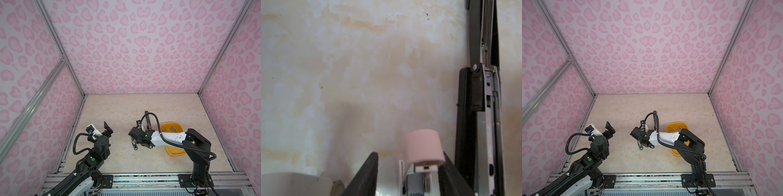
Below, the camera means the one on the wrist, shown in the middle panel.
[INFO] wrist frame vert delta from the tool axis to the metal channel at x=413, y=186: Down: 3.3 cm.
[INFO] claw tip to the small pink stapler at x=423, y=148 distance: 3.2 cm.
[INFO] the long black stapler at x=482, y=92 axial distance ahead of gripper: 4.5 cm.
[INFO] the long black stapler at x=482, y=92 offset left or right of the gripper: Right: 7.3 cm.
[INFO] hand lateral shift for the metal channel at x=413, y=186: Right: 0.7 cm.
